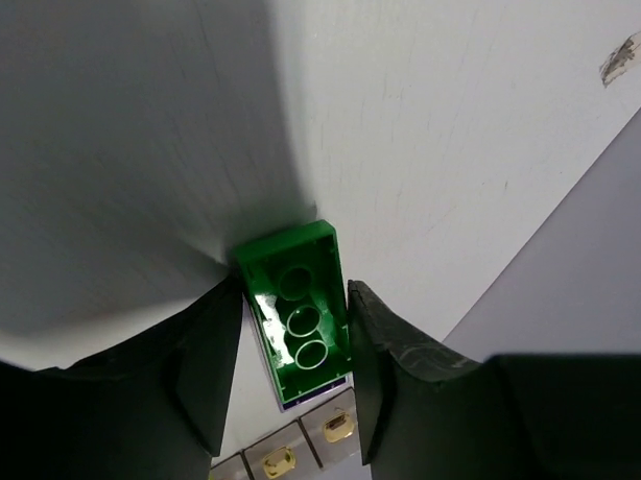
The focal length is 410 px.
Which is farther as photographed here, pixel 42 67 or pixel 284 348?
pixel 284 348

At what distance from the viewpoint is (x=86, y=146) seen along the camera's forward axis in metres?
0.077

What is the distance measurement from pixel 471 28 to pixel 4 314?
140 millimetres

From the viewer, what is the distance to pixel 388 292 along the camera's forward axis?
259mm

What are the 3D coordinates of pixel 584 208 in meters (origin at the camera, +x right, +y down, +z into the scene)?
(0.177, -0.021, 0.277)

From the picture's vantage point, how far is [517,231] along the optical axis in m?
0.295

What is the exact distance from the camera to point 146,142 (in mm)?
84

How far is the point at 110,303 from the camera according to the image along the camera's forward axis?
121 mm

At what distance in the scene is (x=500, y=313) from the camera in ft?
1.425

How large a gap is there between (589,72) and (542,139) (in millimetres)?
34

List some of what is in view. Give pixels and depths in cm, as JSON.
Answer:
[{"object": "green brick", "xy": [301, 312], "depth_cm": 14.1}]

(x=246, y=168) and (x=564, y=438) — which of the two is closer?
(x=564, y=438)

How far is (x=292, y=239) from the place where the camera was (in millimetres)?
128

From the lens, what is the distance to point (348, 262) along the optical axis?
0.611 feet

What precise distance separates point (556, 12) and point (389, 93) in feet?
0.181

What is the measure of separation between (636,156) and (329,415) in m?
0.412

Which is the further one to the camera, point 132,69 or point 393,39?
point 393,39

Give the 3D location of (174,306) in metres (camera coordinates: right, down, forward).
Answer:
(-0.051, 0.023, 0.142)
